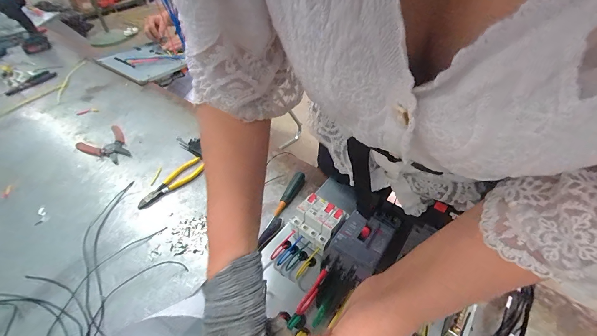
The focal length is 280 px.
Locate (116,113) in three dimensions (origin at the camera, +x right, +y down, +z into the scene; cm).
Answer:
(-55.7, -16.8, 87.3)

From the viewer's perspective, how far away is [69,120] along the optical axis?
2.764ft

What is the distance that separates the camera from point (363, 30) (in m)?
0.160

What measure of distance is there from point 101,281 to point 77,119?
1.957ft

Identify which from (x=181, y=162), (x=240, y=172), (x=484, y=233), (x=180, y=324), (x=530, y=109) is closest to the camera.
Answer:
(x=530, y=109)

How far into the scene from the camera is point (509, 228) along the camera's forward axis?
0.232m

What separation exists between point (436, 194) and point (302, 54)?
0.284 metres

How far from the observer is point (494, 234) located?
0.235 meters

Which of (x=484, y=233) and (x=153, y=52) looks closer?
(x=484, y=233)

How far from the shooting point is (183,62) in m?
1.162

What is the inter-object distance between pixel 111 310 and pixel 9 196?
41.3 centimetres

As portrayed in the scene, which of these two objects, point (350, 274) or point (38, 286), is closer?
point (350, 274)

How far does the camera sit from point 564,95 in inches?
4.95

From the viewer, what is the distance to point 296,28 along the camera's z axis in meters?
0.186

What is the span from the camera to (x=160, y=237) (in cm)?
54.4

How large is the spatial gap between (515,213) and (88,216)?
2.278ft

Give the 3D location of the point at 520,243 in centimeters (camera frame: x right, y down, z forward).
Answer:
(17.5, 5.9, 22.5)

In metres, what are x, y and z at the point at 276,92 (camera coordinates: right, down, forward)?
(-0.024, -0.083, 0.313)

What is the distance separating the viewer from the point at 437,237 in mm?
273

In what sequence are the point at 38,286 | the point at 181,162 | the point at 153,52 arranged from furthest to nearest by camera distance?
the point at 153,52 > the point at 181,162 > the point at 38,286

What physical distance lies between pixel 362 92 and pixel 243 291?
19.0cm

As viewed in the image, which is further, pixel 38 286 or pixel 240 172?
pixel 38 286

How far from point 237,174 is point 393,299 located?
185 mm
